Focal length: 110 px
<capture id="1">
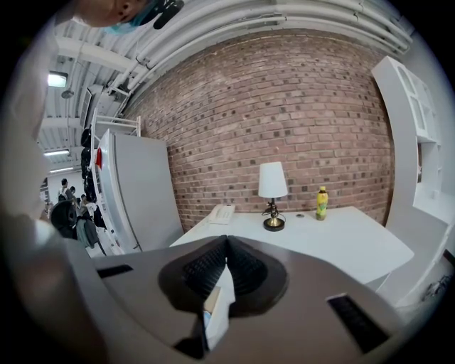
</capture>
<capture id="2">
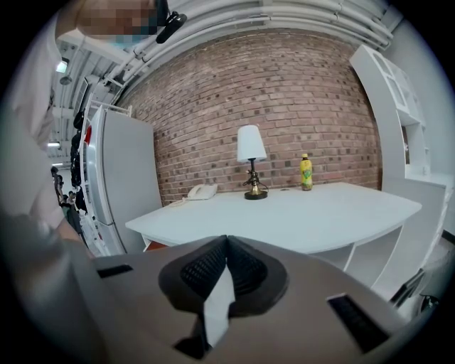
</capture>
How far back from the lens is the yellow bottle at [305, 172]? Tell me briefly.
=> 0.527 metres, roughly.
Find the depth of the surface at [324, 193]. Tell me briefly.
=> It's about 0.450 metres away.
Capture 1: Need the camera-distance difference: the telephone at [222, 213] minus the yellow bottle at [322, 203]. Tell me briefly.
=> It's 0.297 metres farther away.
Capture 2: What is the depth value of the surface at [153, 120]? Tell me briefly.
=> I'd estimate 0.963 metres.
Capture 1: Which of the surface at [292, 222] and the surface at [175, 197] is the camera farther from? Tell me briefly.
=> Farther: the surface at [175, 197]
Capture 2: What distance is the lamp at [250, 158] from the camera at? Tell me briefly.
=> The depth is 0.500 metres.
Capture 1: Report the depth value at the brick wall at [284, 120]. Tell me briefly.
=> The brick wall at [284, 120] sits about 0.657 metres away.
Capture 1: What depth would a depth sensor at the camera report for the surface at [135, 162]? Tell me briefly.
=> Maybe 0.648 metres.
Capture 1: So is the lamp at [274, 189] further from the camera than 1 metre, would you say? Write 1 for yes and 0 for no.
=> 0
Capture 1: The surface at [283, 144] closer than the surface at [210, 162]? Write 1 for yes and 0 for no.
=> 1
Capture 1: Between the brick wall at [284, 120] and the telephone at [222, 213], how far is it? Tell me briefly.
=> My estimate is 0.827 metres.
